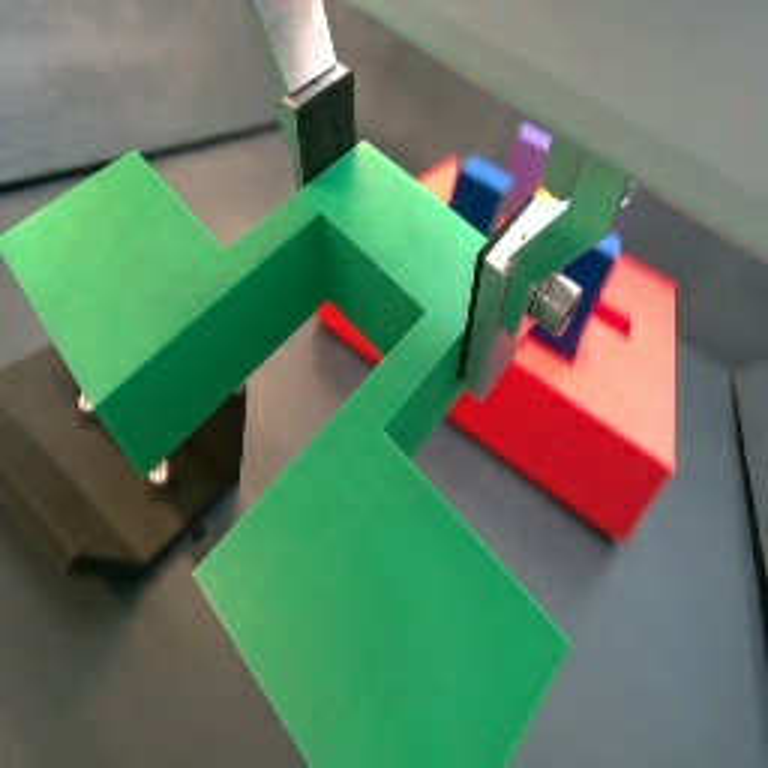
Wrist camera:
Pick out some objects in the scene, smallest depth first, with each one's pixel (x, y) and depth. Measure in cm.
- black plastic base: [64, 478], 20.7 cm
- red box: [595, 430], 26.4 cm
- blue block: [589, 271], 26.8 cm
- blue block: [481, 187], 28.4 cm
- purple block: [526, 160], 39.3 cm

